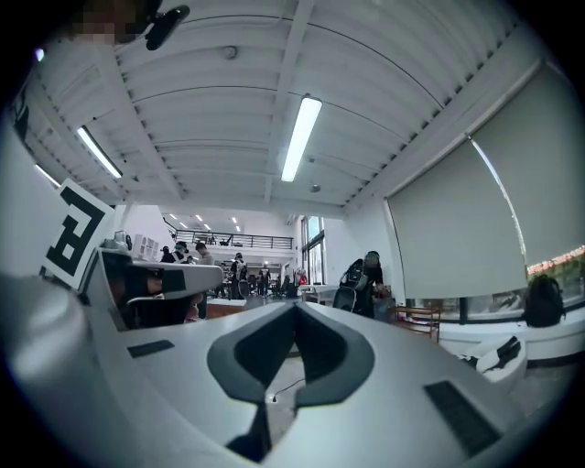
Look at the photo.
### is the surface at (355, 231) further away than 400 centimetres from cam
nope

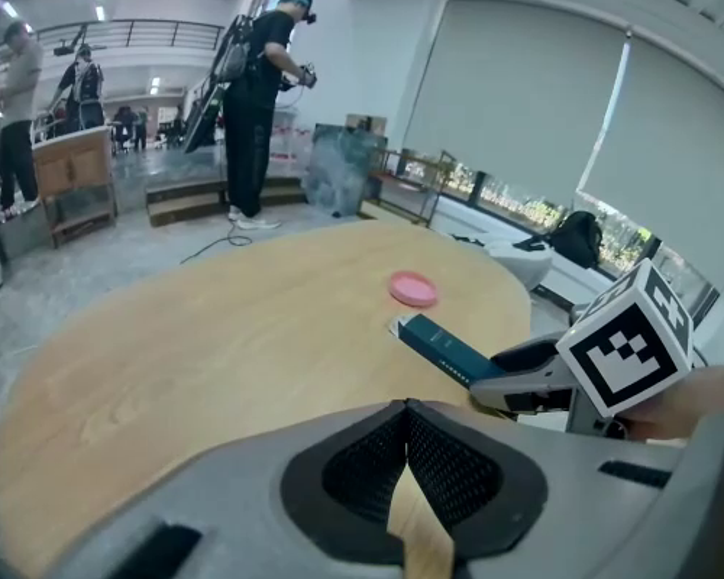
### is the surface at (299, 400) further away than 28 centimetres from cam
nope

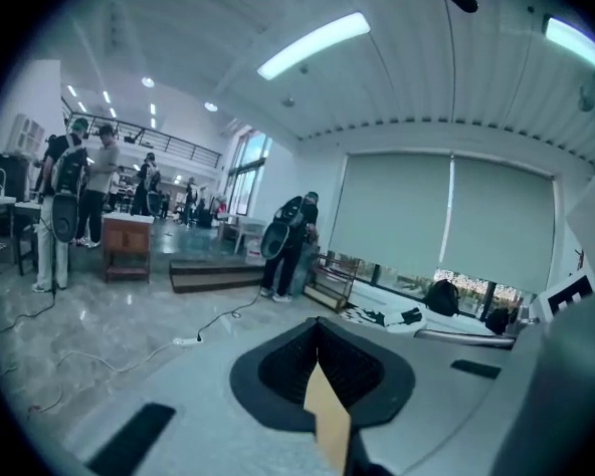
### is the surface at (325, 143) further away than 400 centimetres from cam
nope

